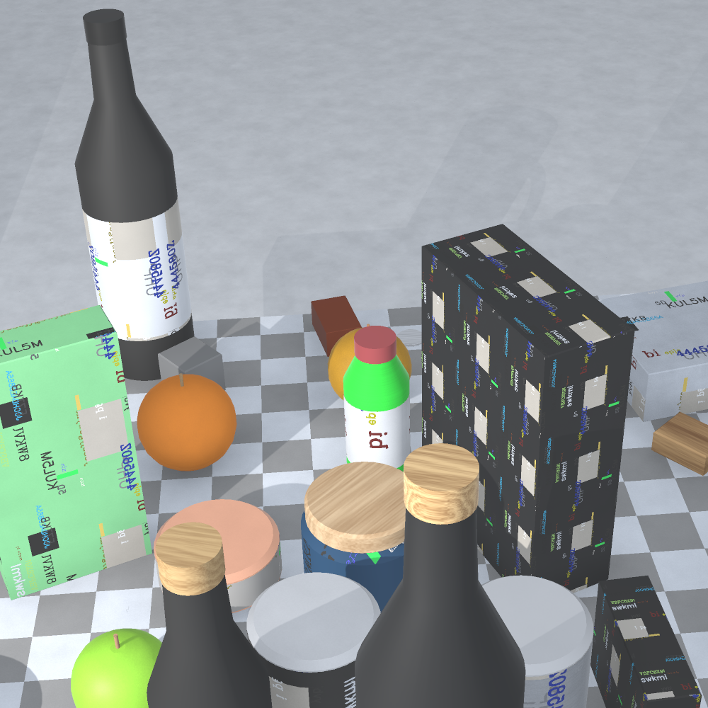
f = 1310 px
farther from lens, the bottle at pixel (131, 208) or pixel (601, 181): Pixel (601, 181).
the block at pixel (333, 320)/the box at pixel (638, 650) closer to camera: The box.
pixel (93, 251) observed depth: 104 centimetres.
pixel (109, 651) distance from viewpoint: 77 centimetres.
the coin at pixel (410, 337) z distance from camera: 114 centimetres.
